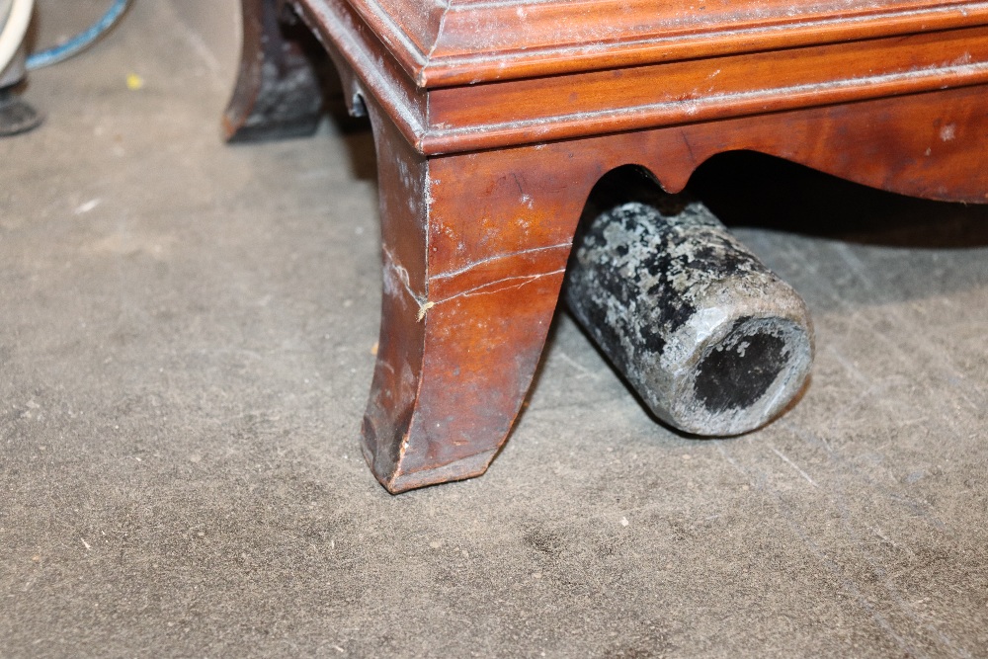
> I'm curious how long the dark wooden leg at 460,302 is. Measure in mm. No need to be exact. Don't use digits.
One hundred twenty-eight millimetres.
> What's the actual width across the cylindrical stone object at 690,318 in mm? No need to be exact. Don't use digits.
Seventy-one millimetres.
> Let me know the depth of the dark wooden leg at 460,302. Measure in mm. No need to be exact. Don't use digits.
Five hundred seventy-one millimetres.
